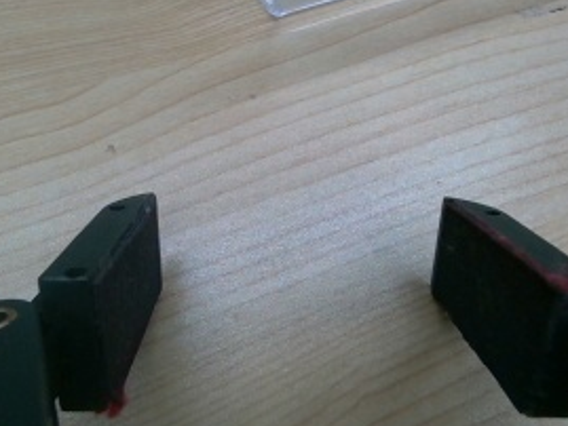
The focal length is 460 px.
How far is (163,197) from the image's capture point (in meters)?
0.16

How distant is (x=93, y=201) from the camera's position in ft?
0.50

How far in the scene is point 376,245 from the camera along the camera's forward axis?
164 millimetres

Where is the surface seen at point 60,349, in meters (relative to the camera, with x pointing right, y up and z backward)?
(-0.037, -0.023, -0.074)

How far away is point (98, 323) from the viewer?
74mm

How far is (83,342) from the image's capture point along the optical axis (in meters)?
0.07

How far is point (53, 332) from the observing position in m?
0.07

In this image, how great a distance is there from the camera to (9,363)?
0.06 meters

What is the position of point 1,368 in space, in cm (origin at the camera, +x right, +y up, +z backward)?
(-3.7, -2.0, -5.7)

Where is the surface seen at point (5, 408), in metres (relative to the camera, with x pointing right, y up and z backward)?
(-0.032, -0.023, -0.051)

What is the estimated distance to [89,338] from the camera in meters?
0.07

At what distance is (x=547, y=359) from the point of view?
0.268 ft
